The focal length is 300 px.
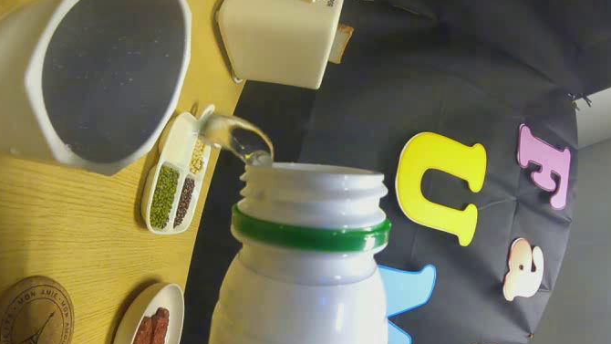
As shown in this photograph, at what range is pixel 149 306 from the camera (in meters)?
0.262

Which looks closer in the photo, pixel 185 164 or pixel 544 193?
pixel 185 164

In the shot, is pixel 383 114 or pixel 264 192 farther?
pixel 383 114

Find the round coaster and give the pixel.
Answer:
(31, 327)

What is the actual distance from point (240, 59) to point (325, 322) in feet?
1.509

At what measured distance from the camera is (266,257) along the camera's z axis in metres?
0.070

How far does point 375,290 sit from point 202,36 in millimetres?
406

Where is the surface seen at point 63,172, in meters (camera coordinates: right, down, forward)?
(-0.170, -0.011, 0.163)

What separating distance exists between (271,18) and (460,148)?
23.70 inches

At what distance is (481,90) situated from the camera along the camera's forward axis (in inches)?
29.26

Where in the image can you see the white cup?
[67,69]

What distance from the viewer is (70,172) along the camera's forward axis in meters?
0.172

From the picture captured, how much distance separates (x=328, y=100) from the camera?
692 mm

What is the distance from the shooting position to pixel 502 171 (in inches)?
28.78

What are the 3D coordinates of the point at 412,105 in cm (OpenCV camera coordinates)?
(26.7, -20.4, 71.3)

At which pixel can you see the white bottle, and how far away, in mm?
(297,325), 63 mm

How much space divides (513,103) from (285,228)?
99.6 cm

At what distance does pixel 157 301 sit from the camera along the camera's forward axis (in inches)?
11.85

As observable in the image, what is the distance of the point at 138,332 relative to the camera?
0.800 feet

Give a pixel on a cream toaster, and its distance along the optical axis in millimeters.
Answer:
[279, 31], 361 millimeters
